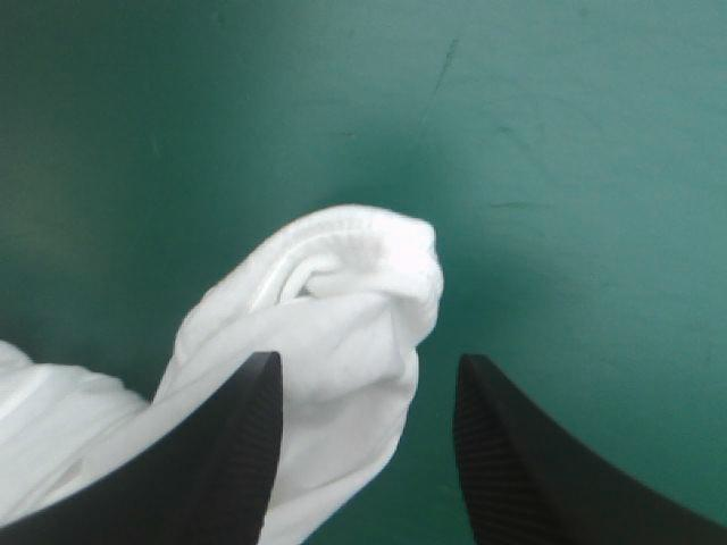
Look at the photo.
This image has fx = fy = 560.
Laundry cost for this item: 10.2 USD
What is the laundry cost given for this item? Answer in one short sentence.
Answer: The laundry cost given is 10.2 USD.
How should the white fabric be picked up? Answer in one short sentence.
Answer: Pinch a raised fold of the fabric and lift it slowly so it doesn't slip or snag.
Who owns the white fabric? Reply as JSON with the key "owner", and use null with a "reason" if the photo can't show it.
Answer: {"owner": null, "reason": "The photo doesn't show who owns the fabric."}
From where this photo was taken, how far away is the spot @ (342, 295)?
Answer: 5.3 inches
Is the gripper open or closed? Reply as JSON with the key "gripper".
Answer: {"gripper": "open"}
